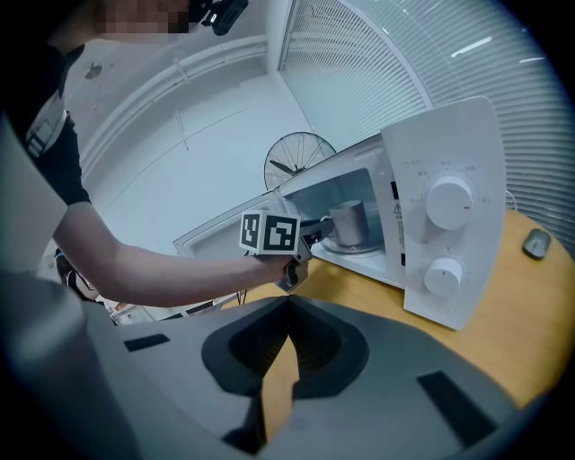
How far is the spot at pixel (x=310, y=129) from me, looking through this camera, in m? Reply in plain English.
The spot at pixel (x=310, y=129) is at a depth of 1.252 metres.
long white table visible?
nope
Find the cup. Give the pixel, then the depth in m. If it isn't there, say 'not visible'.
(x=349, y=224), 0.293 metres
